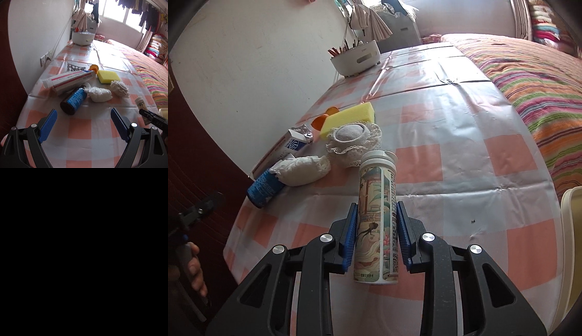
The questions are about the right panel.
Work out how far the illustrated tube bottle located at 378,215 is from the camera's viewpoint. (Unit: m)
0.101 m
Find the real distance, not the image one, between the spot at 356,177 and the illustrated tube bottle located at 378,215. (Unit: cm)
10.1 cm
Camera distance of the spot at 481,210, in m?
0.113 m
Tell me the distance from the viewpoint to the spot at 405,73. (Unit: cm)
39.5 cm
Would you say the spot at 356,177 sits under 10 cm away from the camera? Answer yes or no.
no
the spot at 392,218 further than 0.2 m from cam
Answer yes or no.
no
